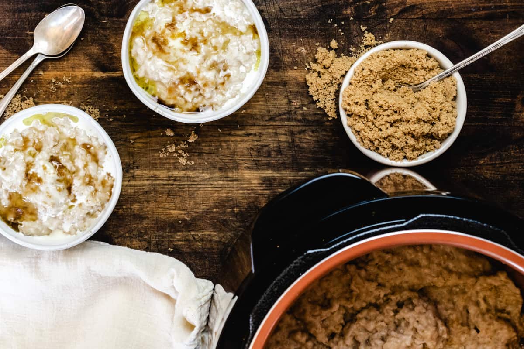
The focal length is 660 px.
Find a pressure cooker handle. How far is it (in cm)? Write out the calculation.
Position in the image: (304, 213)
Endpoints: (251, 248), (362, 176)
Apparent span = √((362 − 251)² + (248 − 176)²) = 132 px
True span ≈ 8.8 cm
Distance from the camera = focal length × true span / apparent span = 660 × 8.8 / 132 = 44.0 cm
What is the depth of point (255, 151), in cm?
52.1
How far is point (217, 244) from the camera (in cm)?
52.1
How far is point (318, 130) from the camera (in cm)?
52.1
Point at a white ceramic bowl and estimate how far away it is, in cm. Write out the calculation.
Position in the image: (459, 101)
Endpoints: (395, 165), (422, 43)
Apparent span = √((422 − 395)² + (165 − 43)²) = 125 px
True span ≈ 9.4 cm
Distance from the camera = focal length × true span / apparent span = 660 × 9.4 / 125 = 49.6 cm
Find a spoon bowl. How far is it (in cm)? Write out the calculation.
Position in the image: (58, 30)
Endpoints: (36, 52), (81, 8)
Apparent span = √((81 − 36)² + (52 − 8)²) = 63 px
True span ≈ 4.8 cm
Distance from the camera = focal length × true span / apparent span = 660 × 4.8 / 63 = 50.3 cm
